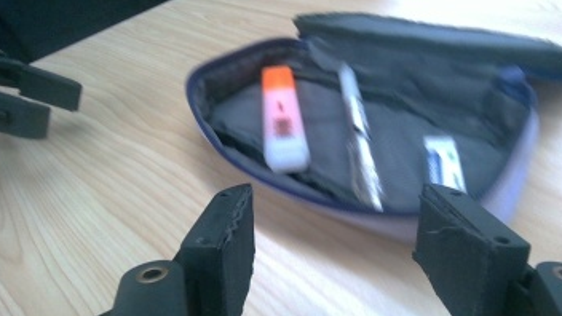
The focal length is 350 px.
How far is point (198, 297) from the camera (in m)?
0.072
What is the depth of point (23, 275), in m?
0.200
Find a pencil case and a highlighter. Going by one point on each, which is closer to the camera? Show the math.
Pencil case: at (443, 74), depth ≈ 23.0 cm
Highlighter: at (286, 146), depth ≈ 20.1 cm
Depths: 20.1 < 23.0
Closer: highlighter
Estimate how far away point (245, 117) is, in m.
0.257
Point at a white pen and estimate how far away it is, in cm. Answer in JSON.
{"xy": [368, 189], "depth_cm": 18.3}
